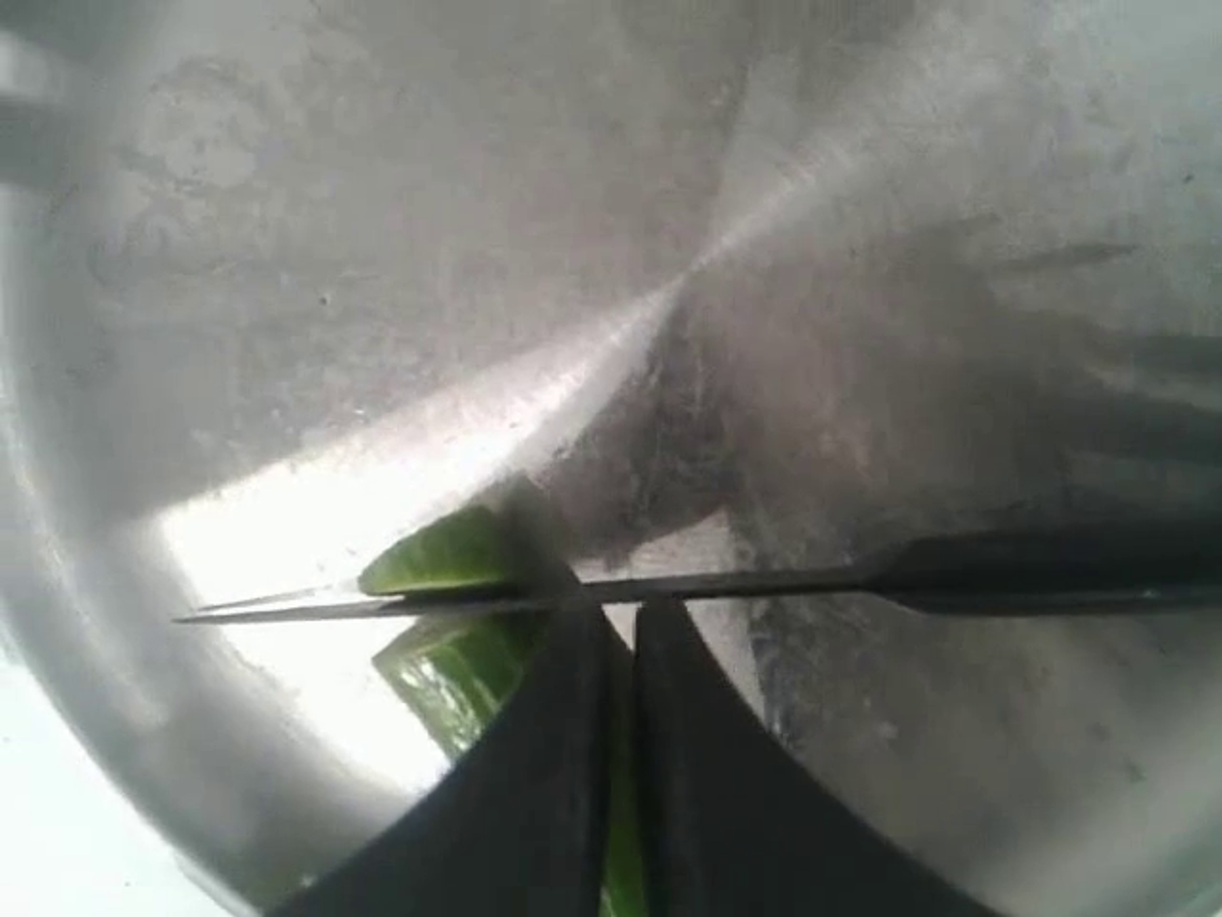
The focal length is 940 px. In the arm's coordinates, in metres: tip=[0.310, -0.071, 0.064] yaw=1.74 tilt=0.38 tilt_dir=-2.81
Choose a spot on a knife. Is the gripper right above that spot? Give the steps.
Knife: at (764, 581)
Spot straight below the gripper: (634, 603)
Error right in the picture ≈ 0.022 m
Error up in the picture ≈ 0.004 m
Picture right, in the arm's axes = (cos(yaw), sin(yaw)) = (cos(1.74), sin(1.74)) = (-0.168, 0.986)
Picture up, in the arm's axes = (-sin(yaw), cos(yaw)) = (-0.986, -0.168)
Move = error right × picture right + error up × picture up = 0.022 × (-0.168, 0.986) + 0.004 × (-0.986, -0.168) = (-0.008, 0.021) m
New position = tip + move = (0.310, -0.071) + (-0.008, 0.021) = (0.302, -0.050) m
Distance to move = √((-0.008)² + 0.021²) = 0.022 m
Lined up (within 0.02 m)? 0.022 ≥ 0.02, so no
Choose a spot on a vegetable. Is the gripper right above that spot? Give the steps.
Vegetable: at (442, 556)
Spot straight below the gripper: (634, 603)
Error right in the picture ≈ -0.028 m
Error up in the picture ≈ 0.011 m
Picture right, in the arm's axes = (cos(yaw), sin(yaw)) = (cos(1.74), sin(1.74)) = (-0.168, 0.986)
Picture up, in the arm's axes = (-sin(yaw), cos(yaw)) = (-0.986, -0.168)
Move = error right × picture right + error up × picture up = -0.028 × (-0.168, 0.986) + 0.011 × (-0.986, -0.168) = (-0.006, -0.029) m
New position = tip + move = (0.310, -0.071) + (-0.006, -0.029) = (0.304, -0.100) m
Distance to move = √((-0.006)² + (-0.029)²) = 0.030 m
Lined up (within 0.02 m)? 0.030 ≥ 0.02, so no
